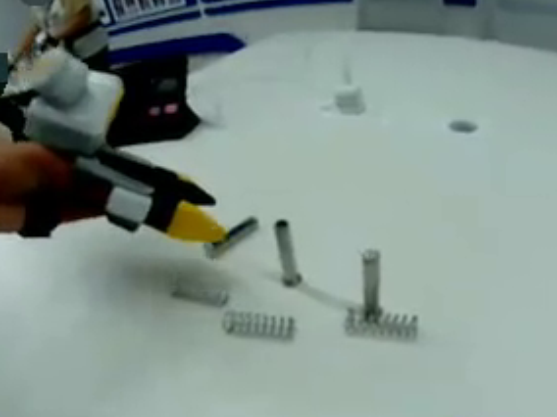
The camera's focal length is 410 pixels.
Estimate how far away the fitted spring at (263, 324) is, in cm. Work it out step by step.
True size: about 5.5 cm
Edges: (223, 321), (296, 328)
Apparent size = sqrt((296 - 223)^2 + (328 - 321)^2) = 73 px
Distance from the camera = focal length * true size / apparent size = 410 * 5.5 / 73 = 30.9 cm
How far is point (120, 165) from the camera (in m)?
0.35
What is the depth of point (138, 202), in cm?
28.3
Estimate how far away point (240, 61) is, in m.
0.98
